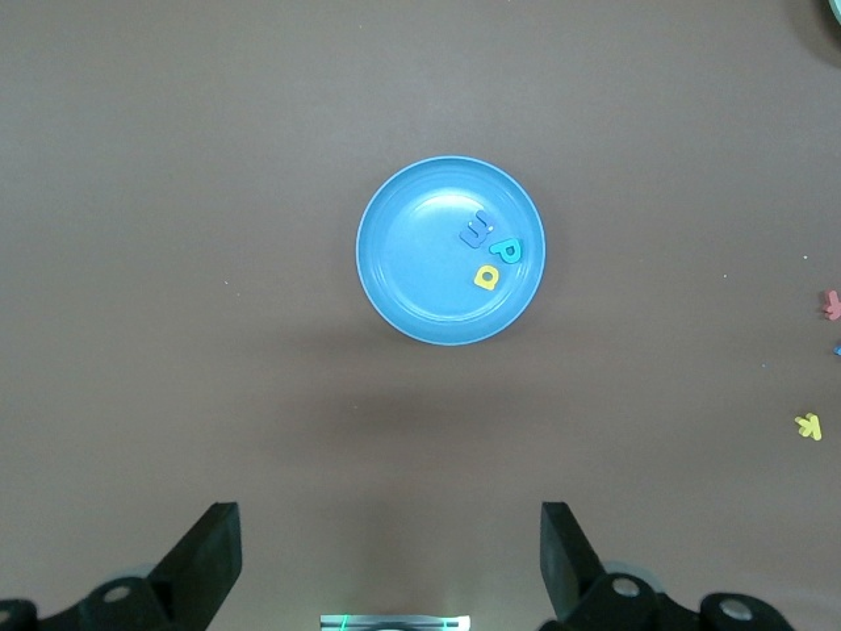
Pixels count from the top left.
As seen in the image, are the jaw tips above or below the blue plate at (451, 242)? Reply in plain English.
In the image, the jaw tips are below the blue plate at (451, 242).
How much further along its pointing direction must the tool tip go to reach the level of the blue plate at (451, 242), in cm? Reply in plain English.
39.5 centimeters from the fingertips.
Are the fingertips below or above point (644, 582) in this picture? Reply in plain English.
In the picture, the fingertips are above point (644, 582).
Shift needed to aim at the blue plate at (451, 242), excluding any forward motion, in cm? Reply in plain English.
3.8 centimeters to the right and 11.2 centimeters up should do it.
